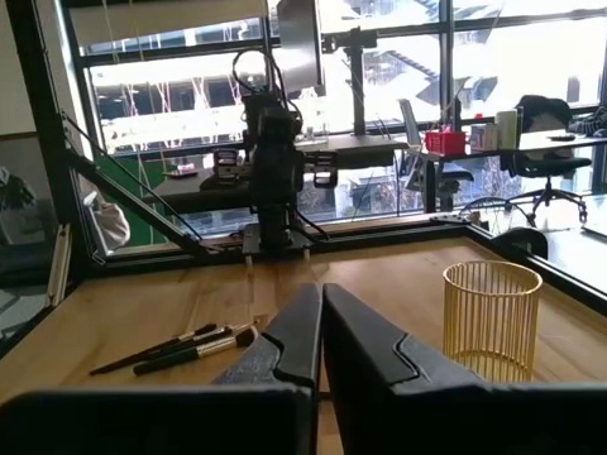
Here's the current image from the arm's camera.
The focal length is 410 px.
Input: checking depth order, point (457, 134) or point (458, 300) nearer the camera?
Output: point (458, 300)
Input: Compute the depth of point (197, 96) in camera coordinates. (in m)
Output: 2.94
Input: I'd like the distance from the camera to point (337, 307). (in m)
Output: 0.09
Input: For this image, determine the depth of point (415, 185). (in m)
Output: 3.03
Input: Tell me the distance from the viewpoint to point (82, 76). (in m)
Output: 2.85
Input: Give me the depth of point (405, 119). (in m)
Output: 3.17
